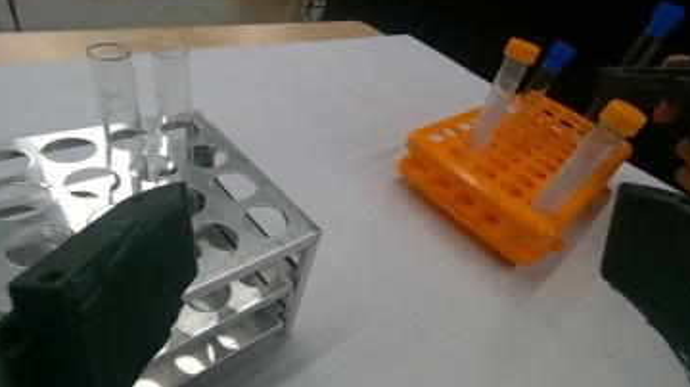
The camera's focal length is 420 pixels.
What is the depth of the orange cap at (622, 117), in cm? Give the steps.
Actual size: about 2.1 cm
Edge pixels: (606, 106), (639, 128)
Size in pixels = sqrt((639 - 606)^2 + (128 - 106)^2) = 40 px
Depth = focal length * actual size / size in pixels = 420 * 2.1 / 40 = 22.1 cm
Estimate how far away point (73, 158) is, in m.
0.27
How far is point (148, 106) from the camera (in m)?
0.33
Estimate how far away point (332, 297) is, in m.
0.24
